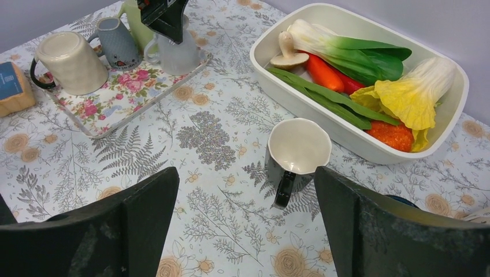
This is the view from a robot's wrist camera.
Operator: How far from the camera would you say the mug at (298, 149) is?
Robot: 37.6 cm
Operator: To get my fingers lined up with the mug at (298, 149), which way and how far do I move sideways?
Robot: right by 7.7 cm
